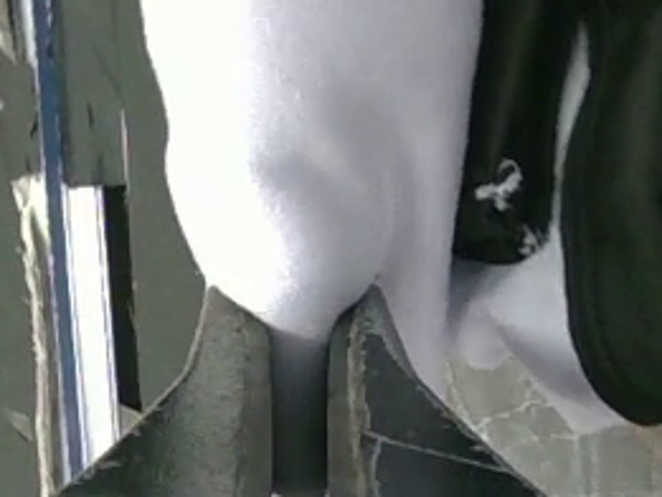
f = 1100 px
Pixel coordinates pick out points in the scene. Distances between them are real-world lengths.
The Euclidean distance from the point at (402, 366) to the point at (391, 356) measures 0.2 centimetres.
Between the point at (82, 252) and the point at (341, 143), the nearer to the camera turns out to be the point at (341, 143).
The point at (604, 295) sits deeper in the scene than the point at (402, 366), by 2.2 centimetres.
Ranking the point at (391, 356) and the point at (72, 74) by depth, the farther comes out as the point at (72, 74).
The camera sees the point at (44, 292) at a depth of 24.0 centimetres.
